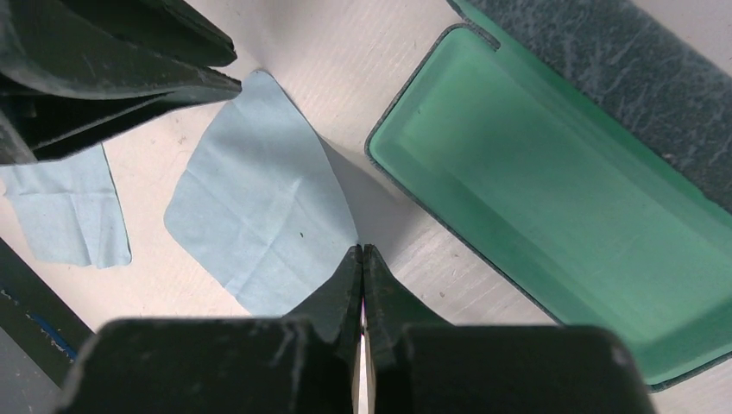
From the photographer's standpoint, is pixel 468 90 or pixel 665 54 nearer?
pixel 665 54

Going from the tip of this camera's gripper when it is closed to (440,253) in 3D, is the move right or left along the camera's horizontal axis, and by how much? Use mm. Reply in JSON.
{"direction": "right", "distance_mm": 38}

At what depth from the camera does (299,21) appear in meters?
0.176

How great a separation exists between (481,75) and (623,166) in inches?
2.61

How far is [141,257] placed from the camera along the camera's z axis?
0.275 m

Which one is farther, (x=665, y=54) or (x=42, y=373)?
(x=42, y=373)

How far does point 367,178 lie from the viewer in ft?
0.617

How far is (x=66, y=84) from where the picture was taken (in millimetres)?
82

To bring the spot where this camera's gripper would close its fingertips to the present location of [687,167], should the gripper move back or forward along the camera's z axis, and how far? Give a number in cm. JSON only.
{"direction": "back", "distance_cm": 7.7}

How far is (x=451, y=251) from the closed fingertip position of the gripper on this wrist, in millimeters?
56

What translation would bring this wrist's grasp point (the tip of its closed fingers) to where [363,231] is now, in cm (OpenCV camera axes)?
(0.0, -0.6, 4.9)

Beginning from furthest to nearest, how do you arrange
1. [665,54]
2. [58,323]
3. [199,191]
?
[58,323] > [199,191] > [665,54]

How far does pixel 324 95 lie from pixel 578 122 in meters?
0.113

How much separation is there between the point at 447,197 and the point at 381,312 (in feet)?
0.330

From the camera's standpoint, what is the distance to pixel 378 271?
0.111 meters

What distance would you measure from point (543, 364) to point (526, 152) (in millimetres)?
142

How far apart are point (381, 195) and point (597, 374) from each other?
16.0 cm

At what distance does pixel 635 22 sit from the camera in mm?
68

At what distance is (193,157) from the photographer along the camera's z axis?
22.5 cm

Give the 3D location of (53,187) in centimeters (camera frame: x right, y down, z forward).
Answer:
(-24.3, -1.8, 28.5)

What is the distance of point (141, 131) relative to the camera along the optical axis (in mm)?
235

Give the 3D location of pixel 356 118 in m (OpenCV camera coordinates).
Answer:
(-0.005, -0.045, 0.181)

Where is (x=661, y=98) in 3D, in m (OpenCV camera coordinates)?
(0.056, -0.021, 0.070)

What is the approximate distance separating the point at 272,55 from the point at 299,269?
0.389ft

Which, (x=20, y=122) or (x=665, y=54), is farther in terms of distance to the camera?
(x=20, y=122)

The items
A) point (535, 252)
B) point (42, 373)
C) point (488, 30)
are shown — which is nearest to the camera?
point (488, 30)

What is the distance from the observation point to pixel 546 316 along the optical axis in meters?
0.176
